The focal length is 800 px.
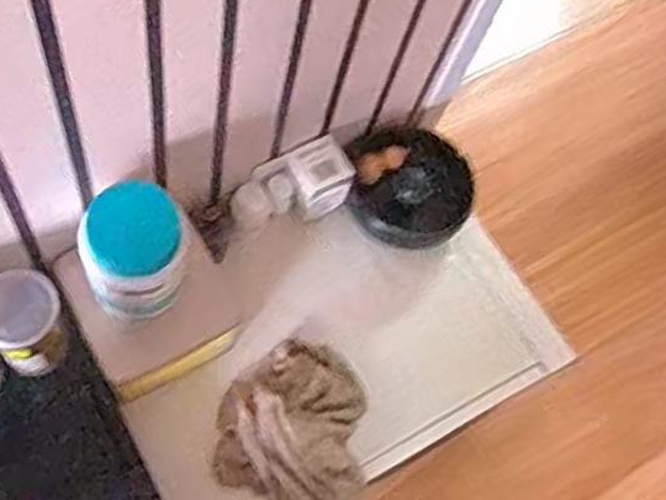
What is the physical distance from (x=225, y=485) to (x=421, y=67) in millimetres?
585

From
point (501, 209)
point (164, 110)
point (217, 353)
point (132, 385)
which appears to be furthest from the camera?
point (501, 209)

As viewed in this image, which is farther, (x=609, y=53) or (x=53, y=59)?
(x=609, y=53)

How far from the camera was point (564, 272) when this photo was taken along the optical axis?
64.99 inches

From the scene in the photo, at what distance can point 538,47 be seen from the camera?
6.171 feet

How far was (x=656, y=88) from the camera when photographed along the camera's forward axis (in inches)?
74.09

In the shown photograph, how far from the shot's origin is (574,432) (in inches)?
60.36

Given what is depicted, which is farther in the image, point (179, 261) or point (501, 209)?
point (501, 209)

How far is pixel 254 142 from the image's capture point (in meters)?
0.992

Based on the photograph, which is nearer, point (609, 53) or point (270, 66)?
point (270, 66)

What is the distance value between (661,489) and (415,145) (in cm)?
78.9

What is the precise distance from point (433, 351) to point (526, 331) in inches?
4.95

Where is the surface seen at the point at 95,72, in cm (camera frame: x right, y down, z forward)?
(-21.8, -16.3, 70.3)

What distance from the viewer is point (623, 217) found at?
5.681 ft

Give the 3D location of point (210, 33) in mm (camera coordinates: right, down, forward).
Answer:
(-117, -204, 737)

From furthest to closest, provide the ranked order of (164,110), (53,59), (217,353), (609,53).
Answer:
1. (609,53)
2. (217,353)
3. (164,110)
4. (53,59)

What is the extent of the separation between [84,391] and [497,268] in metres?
0.581

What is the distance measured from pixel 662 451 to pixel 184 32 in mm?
1211

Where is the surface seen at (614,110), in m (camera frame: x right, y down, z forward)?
(0.593, -0.307, 1.835)

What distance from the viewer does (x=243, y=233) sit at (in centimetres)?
109.0

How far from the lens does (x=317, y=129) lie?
1056mm

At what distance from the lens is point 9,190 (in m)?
0.794

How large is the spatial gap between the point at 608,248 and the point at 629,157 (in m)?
0.225
